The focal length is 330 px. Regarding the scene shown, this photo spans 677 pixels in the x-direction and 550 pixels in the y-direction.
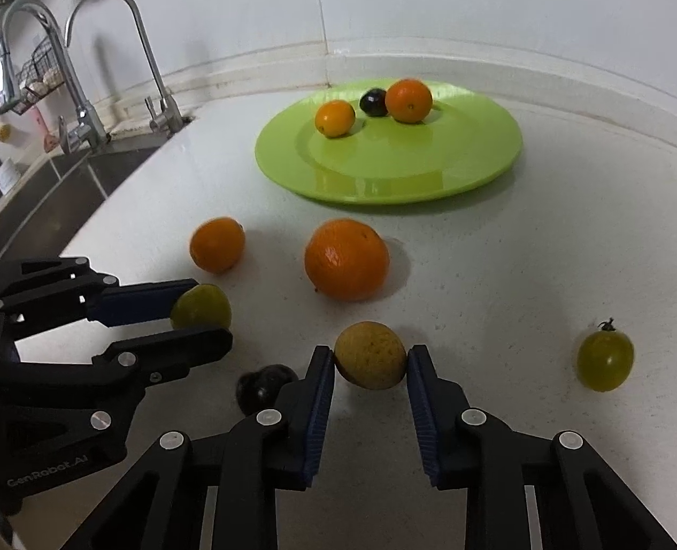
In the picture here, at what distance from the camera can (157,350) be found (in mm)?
109

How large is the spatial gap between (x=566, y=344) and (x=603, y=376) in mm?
30

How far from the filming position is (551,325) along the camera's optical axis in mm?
136

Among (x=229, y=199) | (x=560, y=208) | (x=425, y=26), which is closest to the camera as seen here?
(x=560, y=208)

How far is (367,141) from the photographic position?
10.12 inches

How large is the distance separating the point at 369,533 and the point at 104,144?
2.379 feet

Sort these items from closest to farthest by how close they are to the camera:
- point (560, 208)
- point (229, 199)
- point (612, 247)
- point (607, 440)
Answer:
point (607, 440)
point (612, 247)
point (560, 208)
point (229, 199)

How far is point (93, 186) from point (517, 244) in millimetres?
520

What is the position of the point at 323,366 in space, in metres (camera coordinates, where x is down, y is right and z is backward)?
(0.029, -0.005, -0.104)

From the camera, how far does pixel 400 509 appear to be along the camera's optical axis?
0.101 m

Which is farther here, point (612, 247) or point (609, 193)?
point (609, 193)

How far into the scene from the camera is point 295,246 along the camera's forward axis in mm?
198

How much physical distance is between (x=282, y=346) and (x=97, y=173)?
485 millimetres

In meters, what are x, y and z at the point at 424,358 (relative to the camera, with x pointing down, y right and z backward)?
(0.028, 0.028, -0.104)

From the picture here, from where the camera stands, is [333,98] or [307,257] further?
[333,98]

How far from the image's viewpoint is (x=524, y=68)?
265 millimetres

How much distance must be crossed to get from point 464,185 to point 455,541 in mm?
182

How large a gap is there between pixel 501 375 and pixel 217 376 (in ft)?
0.434

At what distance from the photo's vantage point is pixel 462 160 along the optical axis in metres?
0.211

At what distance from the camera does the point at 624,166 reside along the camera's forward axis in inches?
8.06

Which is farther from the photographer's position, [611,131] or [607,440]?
[611,131]

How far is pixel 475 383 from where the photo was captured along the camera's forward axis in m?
0.128

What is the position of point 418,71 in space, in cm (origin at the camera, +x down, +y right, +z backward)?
(-23.5, 8.7, -32.0)
